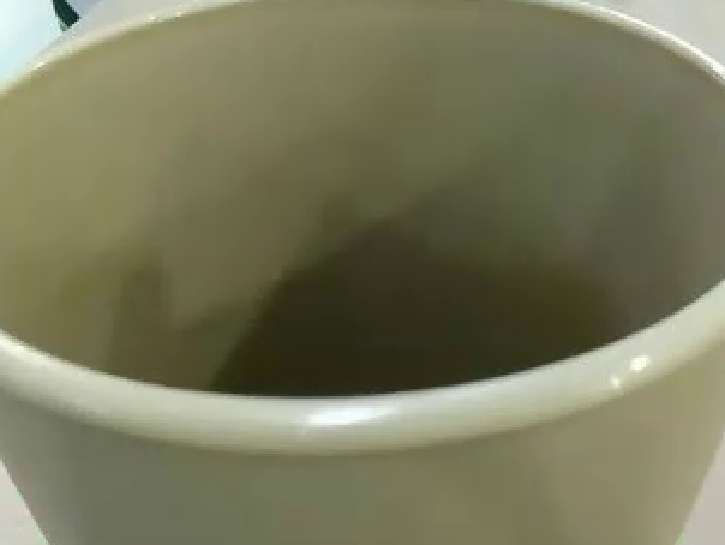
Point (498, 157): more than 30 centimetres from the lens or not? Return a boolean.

False

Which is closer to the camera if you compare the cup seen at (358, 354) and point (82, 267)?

Point (82, 267)

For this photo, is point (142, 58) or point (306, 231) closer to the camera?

Point (142, 58)

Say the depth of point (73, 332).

Approximately 10.6 centimetres

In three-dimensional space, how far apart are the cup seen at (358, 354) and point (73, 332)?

Approximately 5.0 centimetres

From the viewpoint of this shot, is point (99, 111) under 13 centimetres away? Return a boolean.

True

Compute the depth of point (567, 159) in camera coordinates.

Approximately 11.1 centimetres

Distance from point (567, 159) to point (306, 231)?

Approximately 3.9 centimetres

